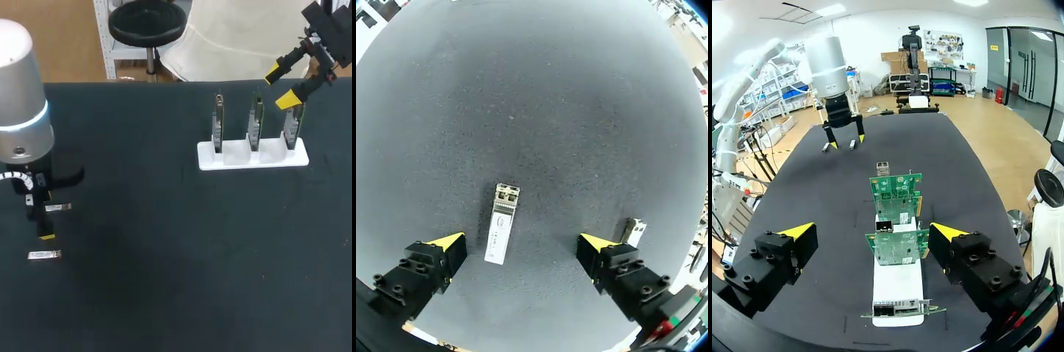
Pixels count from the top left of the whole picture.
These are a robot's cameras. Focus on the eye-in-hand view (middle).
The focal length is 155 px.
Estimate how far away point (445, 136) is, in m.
0.100
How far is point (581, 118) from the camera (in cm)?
9.7
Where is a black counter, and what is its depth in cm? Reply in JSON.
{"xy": [513, 111], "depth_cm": 9.9}
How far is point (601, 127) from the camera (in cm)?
9.7
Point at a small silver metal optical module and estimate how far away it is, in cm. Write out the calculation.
Position in the image: (501, 233)
Edges: (490, 222), (511, 226)
Size in the image = √((511 − 490)² + (226 − 222)²) = 21 px
True size ≈ 1.3 cm
Depth = focal length × true size ÷ size in the image = 155 × 1.3 ÷ 21 = 9.6 cm
